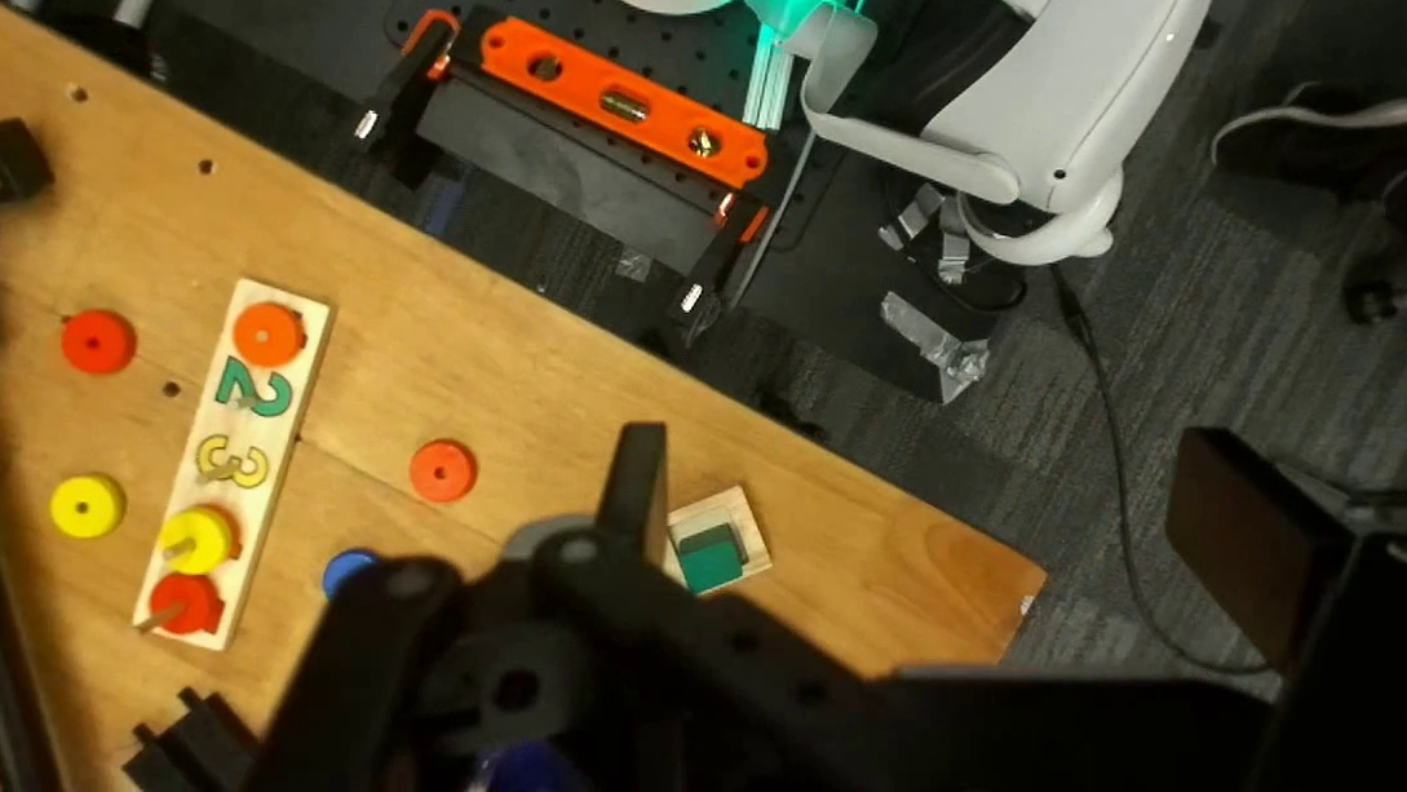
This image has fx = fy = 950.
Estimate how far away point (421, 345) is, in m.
0.557
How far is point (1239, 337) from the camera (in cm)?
148.1
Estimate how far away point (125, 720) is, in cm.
56.9
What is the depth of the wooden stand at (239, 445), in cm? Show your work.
Physical span: about 21.0 cm
Edge pixels: (179, 640), (287, 291)
Span in pixels = sqrt((287 - 179)^2 + (640 - 291)^2) = 365 px
Distance from the camera = focal length * physical span / span in pixels = 950 * 21.0 / 365 = 54.7 cm
